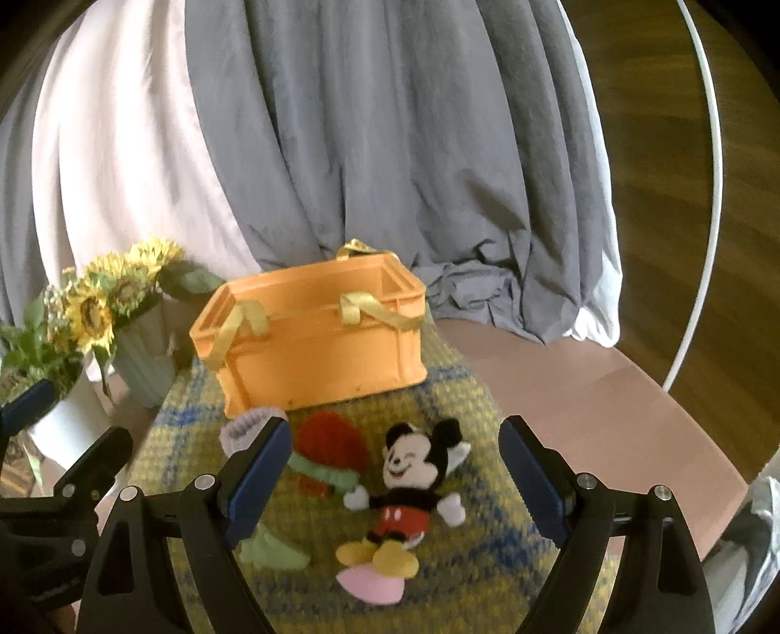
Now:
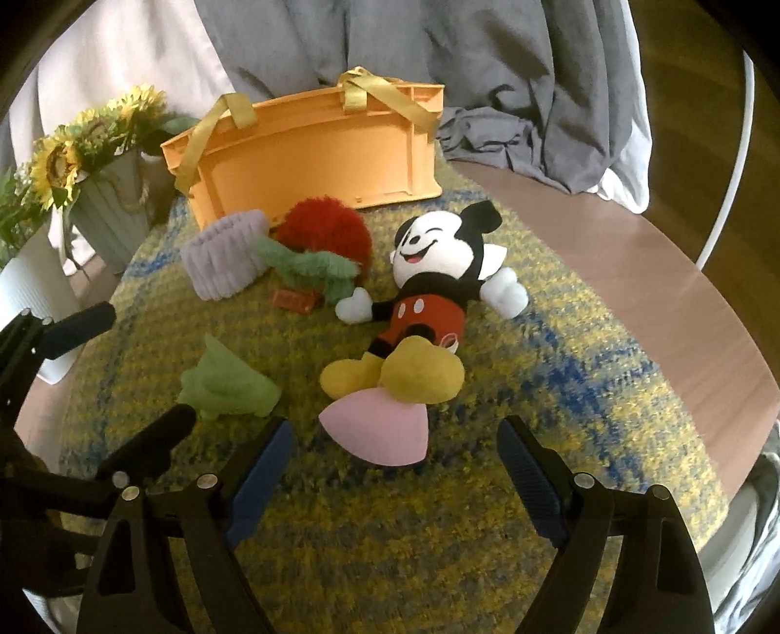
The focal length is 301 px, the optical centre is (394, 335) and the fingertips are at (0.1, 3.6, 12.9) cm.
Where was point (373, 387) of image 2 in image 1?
[368, 563]
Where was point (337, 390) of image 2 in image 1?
[346, 561]
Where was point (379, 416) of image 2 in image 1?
[372, 581]
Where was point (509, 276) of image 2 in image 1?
[456, 499]
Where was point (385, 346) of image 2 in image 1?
[376, 537]
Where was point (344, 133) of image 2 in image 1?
[343, 338]
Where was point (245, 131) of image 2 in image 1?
[261, 338]
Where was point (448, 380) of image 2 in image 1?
[410, 570]
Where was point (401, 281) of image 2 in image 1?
[388, 486]
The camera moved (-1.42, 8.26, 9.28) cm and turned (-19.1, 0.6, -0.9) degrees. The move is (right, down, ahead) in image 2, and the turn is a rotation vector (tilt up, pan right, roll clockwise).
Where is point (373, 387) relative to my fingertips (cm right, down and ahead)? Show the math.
In image 1: (368, 563)
Lens distortion: too large to triangulate
Depth by eye ~ 13.4 cm
Right of the camera = (x - centre x) * depth / focal length = (373 - 394) * 13.4 / 301 = -0.9 cm
Down from the camera = (y - centre y) * depth / focal length = (387 - 335) * 13.4 / 301 = 2.3 cm
Offset = (right, down, depth) - fingertips = (-0.9, 2.3, 13.4) - (0.1, 3.6, 12.9) = (-1.0, -1.3, 0.5) cm
If I closed now, would that point be between the fingertips? maybe
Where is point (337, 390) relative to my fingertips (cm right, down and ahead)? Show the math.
In image 1: (346, 561)
Lens distortion: too large to triangulate
Depth by eye ~ 14.7 cm
Right of the camera = (x - centre x) * depth / focal length = (337 - 394) * 14.7 / 301 = -2.8 cm
Down from the camera = (y - centre y) * depth / focal length = (390 - 335) * 14.7 / 301 = 2.7 cm
Offset = (right, down, depth) - fingertips = (-2.8, 2.7, 14.7) - (0.1, 3.6, 12.9) = (-2.9, -0.9, 1.8) cm
If I closed now, would that point be between the fingertips? no
